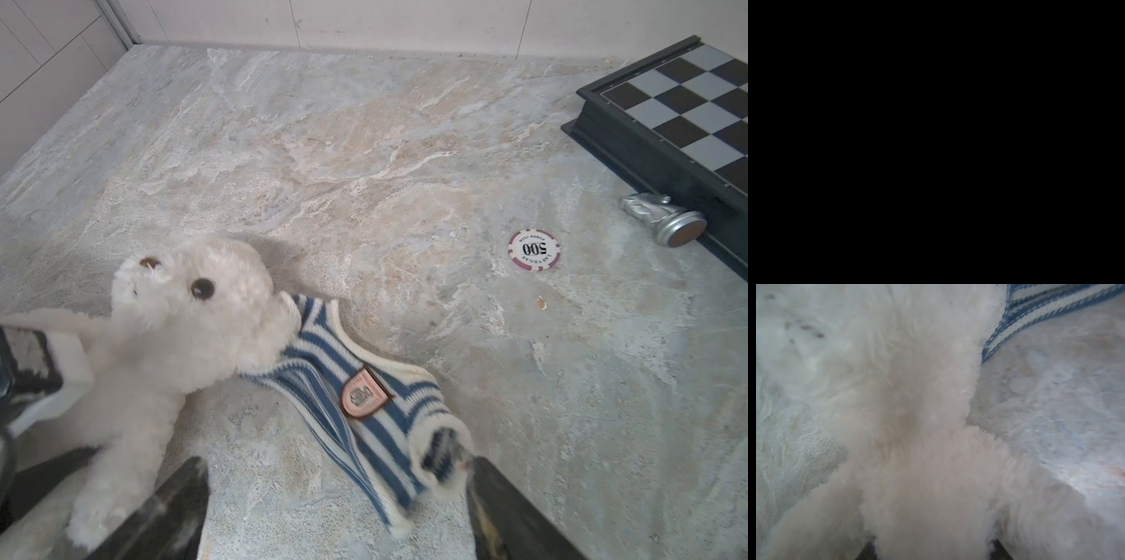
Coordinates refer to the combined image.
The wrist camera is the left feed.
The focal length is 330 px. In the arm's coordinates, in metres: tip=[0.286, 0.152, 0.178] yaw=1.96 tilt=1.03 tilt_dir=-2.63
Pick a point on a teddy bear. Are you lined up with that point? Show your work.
Teddy bear: pixel (181, 327)
Where the gripper would land if lowered straight down: (375, 493)
Gap right in the picture: about -0.126 m
Gap up in the picture: about 0.098 m
Picture right, in the arm's axes = (cos(yaw), sin(yaw)) = (cos(1.96), sin(1.96)) = (-0.379, 0.925)
Picture up, in the arm's axes = (-sin(yaw), cos(yaw)) = (-0.925, -0.379)
Move = gap right * picture right + gap up * picture up = -0.126 * (-0.379, 0.925) + 0.098 * (-0.925, -0.379) = (-0.043, -0.154) m
New position = tip + move = (0.286, 0.152) + (-0.043, -0.154) = (0.243, -0.002) m
Length of the move = sqrt((-0.043)^2 + (-0.154)^2) = 0.160 m
Lined up (within 0.02 m)? 0.160 >= 0.02, so no
